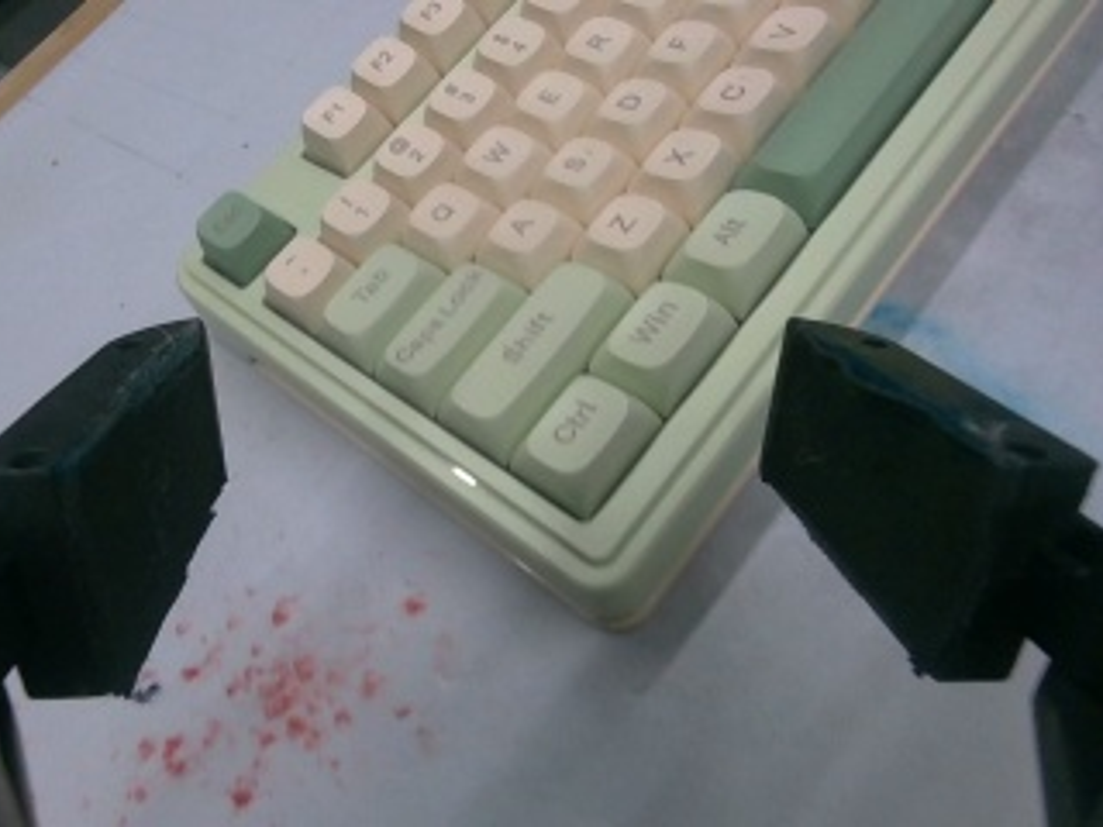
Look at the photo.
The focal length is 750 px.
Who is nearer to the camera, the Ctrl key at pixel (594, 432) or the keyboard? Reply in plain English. The closer one is the Ctrl key.
